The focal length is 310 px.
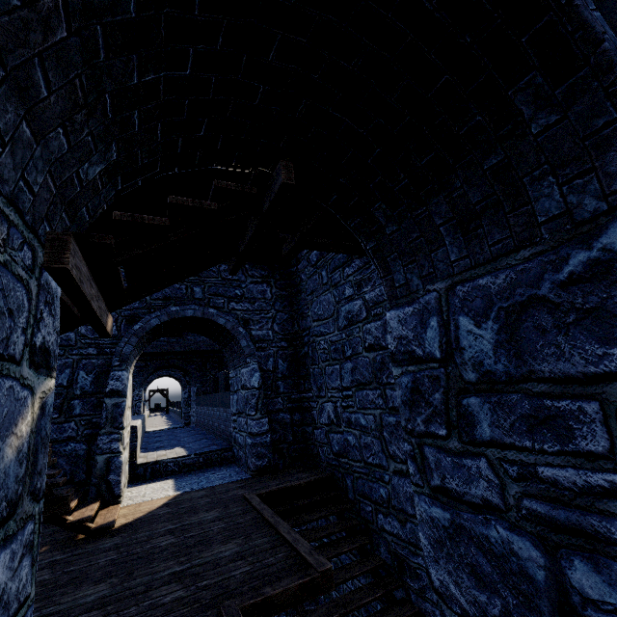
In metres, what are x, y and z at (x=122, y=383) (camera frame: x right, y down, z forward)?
(-4.16, 1.68, 6.92)

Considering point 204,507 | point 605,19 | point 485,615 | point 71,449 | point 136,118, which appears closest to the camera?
point 136,118

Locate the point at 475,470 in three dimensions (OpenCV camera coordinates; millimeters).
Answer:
(1285, 1248, 2369)

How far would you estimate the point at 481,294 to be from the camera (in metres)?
2.35

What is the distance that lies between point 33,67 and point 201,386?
19342 mm

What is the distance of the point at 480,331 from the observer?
7.73 feet

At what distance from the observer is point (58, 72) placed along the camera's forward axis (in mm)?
1302

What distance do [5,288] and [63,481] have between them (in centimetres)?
476

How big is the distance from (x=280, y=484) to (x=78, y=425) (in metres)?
4.49

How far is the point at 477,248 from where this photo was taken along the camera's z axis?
7.79ft

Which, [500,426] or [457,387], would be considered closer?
[500,426]

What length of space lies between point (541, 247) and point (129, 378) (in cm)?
878

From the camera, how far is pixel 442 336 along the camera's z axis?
2670 millimetres

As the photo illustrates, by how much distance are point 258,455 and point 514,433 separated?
268 inches

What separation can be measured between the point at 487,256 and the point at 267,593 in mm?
3827

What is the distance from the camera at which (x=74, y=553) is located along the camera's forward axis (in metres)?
4.55

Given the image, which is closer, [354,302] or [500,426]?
[500,426]

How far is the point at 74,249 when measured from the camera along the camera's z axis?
162cm

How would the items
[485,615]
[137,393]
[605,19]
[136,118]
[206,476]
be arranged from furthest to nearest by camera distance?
1. [137,393]
2. [206,476]
3. [485,615]
4. [605,19]
5. [136,118]

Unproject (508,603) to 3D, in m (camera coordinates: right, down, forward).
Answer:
(1.38, 2.04, 2.13)

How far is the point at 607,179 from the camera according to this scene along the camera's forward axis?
66.6 inches

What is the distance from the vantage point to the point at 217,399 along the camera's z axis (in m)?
12.1

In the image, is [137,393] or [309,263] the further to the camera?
[137,393]
